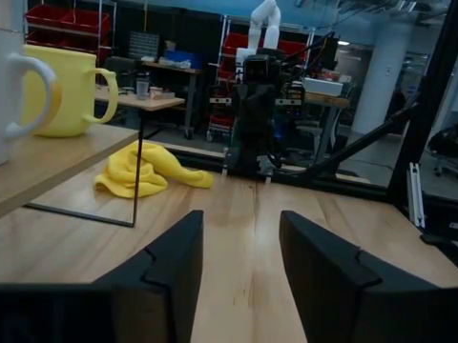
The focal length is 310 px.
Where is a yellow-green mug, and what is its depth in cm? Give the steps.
Position in the image: (72, 63)
Endpoints: (68, 51), (79, 133)
Size in pixels = √((79 − 68)² + (133 − 51)²) = 83 px
Real size ≈ 8.6 cm
Distance = focal length × real size / size in pixels = 310 × 8.6 / 83 = 32.1 cm
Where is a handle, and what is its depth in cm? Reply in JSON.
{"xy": [25, 63], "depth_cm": 22.0}
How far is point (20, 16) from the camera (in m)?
3.805
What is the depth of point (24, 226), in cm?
42.5
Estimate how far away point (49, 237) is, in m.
0.412
